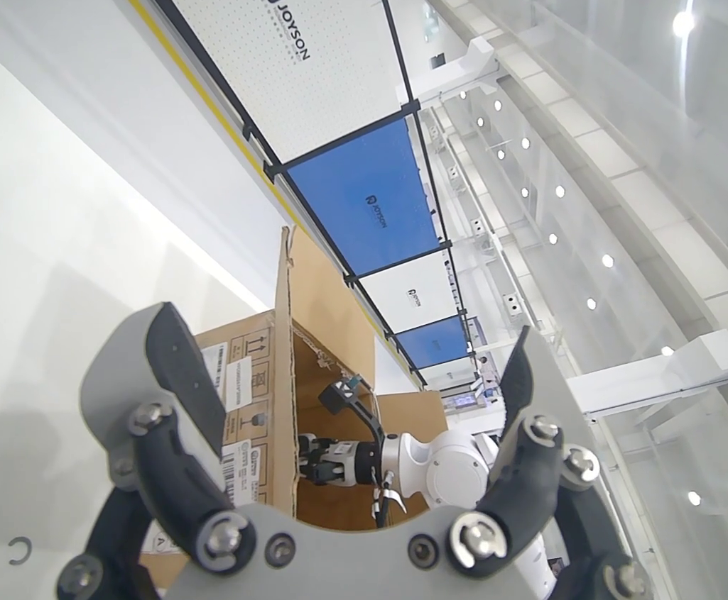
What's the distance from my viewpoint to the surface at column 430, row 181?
About 110.3 in from the camera.
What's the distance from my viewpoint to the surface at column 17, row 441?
About 9.0 in from the camera.
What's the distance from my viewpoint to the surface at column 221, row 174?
About 74.8 in from the camera.
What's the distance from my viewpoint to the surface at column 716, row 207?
About 158.1 in from the camera.
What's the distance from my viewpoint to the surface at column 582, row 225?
About 229.8 in from the camera.
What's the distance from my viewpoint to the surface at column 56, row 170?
About 12.8 in from the camera.
